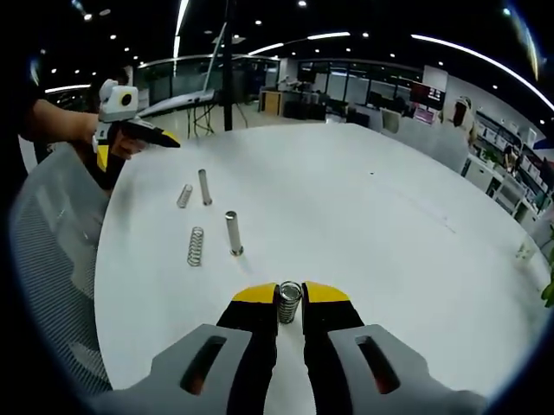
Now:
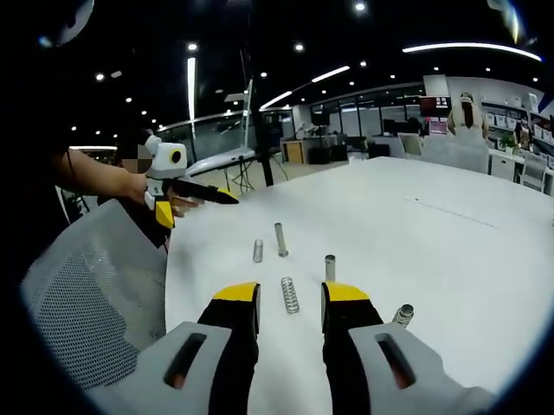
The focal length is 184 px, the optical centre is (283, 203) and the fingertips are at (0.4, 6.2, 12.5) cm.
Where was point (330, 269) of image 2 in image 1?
[232, 227]
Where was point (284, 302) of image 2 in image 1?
[188, 253]
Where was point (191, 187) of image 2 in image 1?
[139, 129]
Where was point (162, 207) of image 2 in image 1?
[101, 152]
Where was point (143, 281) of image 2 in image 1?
[86, 222]
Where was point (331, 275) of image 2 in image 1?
[234, 234]
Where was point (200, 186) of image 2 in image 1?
[147, 128]
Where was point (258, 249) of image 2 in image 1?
[184, 194]
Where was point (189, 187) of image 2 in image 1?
[137, 129]
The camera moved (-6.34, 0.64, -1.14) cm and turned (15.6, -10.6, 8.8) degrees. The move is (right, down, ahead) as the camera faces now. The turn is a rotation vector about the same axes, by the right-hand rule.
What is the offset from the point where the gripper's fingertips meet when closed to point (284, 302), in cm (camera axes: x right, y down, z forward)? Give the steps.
Same point in image 1: (188, 253)
Lens distortion: too large to triangulate
Depth ~ 20.5 cm
Right of the camera ~ 0.1 cm
Down from the camera ~ 12.3 cm
Offset = (right, down, depth) - fingertips = (0.1, 12.3, 20.5) - (0.4, 6.2, 12.5) = (-0.3, 6.1, 8.0) cm
Would closing now pinch that exact spot? no
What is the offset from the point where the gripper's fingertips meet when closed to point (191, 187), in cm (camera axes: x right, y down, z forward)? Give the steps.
Same point in image 1: (139, 129)
Lens distortion: too large to triangulate
Depth ~ 29.6 cm
Right of the camera ~ -16.3 cm
Down from the camera ~ -3.0 cm
Offset = (right, down, depth) - fingertips = (-16.3, -3.0, 29.6) - (0.4, 6.2, 12.5) = (-16.7, -9.2, 17.1) cm
Would closing now pinch that exact spot? no
